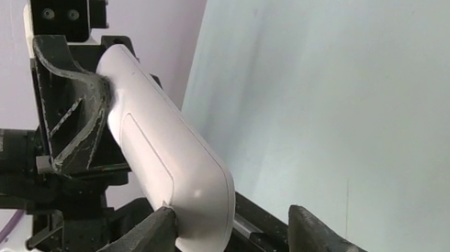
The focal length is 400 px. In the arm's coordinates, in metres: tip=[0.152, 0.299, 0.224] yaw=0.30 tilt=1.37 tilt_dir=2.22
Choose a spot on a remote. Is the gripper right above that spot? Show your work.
Remote: at (162, 151)
Where the gripper would land: (231, 216)
Offset right in the image ~ -0.019 m
Offset up in the image ~ 0.028 m
Image right, in the arm's axes = (cos(yaw), sin(yaw)) = (cos(0.30), sin(0.30)) = (0.955, 0.296)
Image up, in the arm's axes = (-sin(yaw), cos(yaw)) = (-0.296, 0.955)
Move = offset right * image right + offset up * image up = -0.019 * (0.955, 0.296) + 0.028 * (-0.296, 0.955) = (-0.026, 0.021) m
Goal = tip + move = (0.152, 0.299) + (-0.026, 0.021) = (0.126, 0.320) m
Length of the move = sqrt((-0.026)**2 + 0.021**2) = 0.033 m
Lined up (within 0.02 m)? 0.033 >= 0.02, so no
